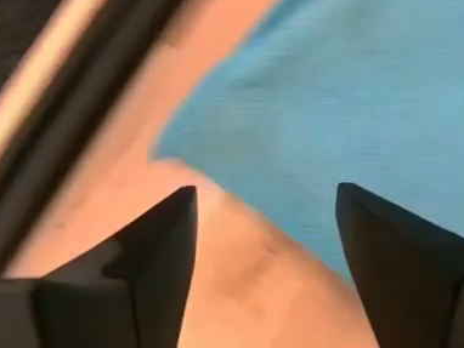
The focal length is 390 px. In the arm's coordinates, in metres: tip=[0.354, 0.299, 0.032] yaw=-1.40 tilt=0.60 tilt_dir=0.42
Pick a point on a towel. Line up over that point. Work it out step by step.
Towel: pixel (414, 85)
Where the gripper would land: (272, 207)
Error right in the image ≈ 0.052 m
Error up in the image ≈ 0.043 m
Image right, in the arm's axes = (cos(yaw), sin(yaw)) = (cos(-1.40), sin(-1.40)) = (0.170, -0.985)
Image up, in the arm's axes = (-sin(yaw), cos(yaw)) = (0.985, 0.170)
Move = error right × image right + error up × image up = 0.052 × (0.170, -0.985) + 0.043 × (0.985, 0.170) = (0.051, -0.044) m
Target = tip + move = (0.354, 0.299) + (0.051, -0.044) = (0.405, 0.255) m
Length of the move = √(0.051² + (-0.044)²) = 0.067 m
Lined up already (within 0.02 m)? 0.067 ≥ 0.02, so no
